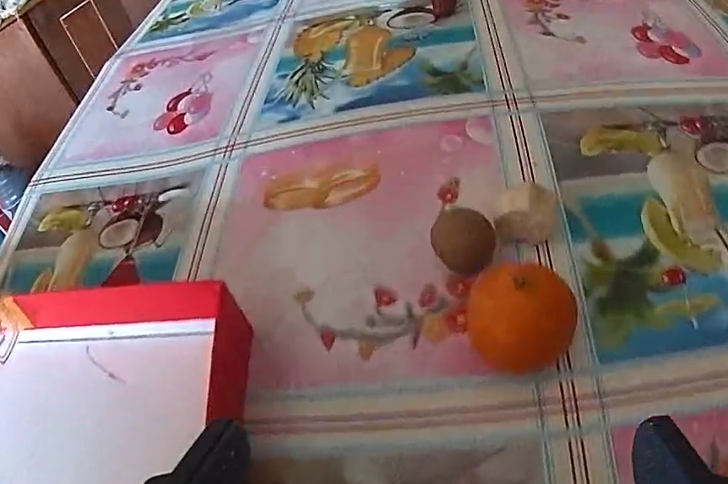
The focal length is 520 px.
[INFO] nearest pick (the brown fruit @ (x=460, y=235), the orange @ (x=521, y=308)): orange
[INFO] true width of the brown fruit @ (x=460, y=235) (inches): 1
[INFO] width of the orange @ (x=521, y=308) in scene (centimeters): 3
